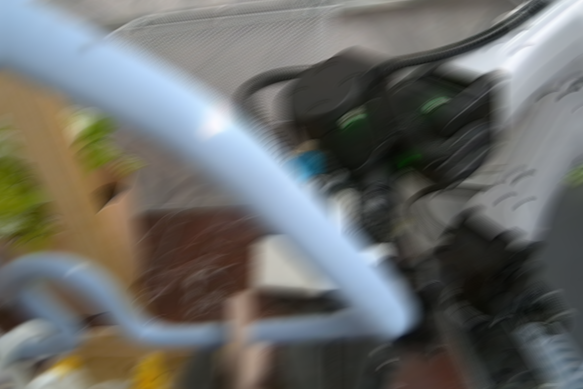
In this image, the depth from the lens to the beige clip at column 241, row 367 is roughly 0.07 metres.
